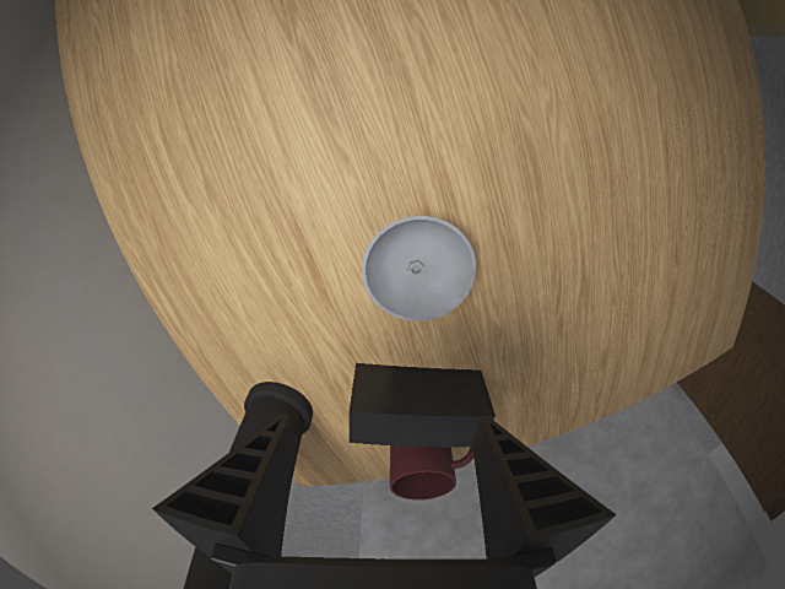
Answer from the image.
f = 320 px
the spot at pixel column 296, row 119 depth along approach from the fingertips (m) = 0.19
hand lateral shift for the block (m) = right: 0.03
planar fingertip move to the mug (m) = right: 0.04, down: 0.20
